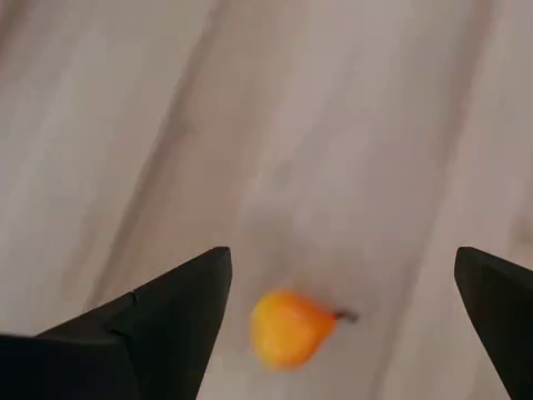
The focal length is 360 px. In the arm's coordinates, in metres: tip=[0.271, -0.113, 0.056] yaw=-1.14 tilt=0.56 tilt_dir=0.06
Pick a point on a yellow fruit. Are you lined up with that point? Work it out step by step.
Yellow fruit: at (292, 322)
Spot straight below the gripper: (308, 265)
Error right in the image: about -0.011 m
Error up in the image: about -0.021 m
Image right, in the arm's axes = (cos(yaw), sin(yaw)) = (cos(-1.14), sin(-1.14)) = (0.418, -0.909)
Image up, in the arm's axes = (-sin(yaw), cos(yaw)) = (0.909, 0.418)
Move = error right * image right + error up * image up = -0.011 * (0.418, -0.909) + (-0.021) * (0.909, 0.418) = (-0.024, 0.001) m
Goal = tip + move = (0.271, -0.113) + (-0.024, 0.001) = (0.247, -0.112) m
Distance to move = sqrt((-0.024)^2 + 0.001^2) = 0.024 m
Lined up (within 0.02 m)? 0.024 >= 0.02, so no
